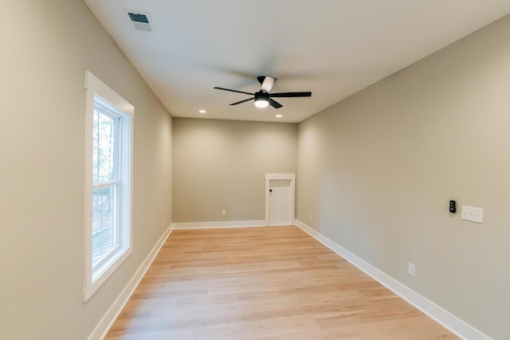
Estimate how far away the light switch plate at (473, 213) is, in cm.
195.2
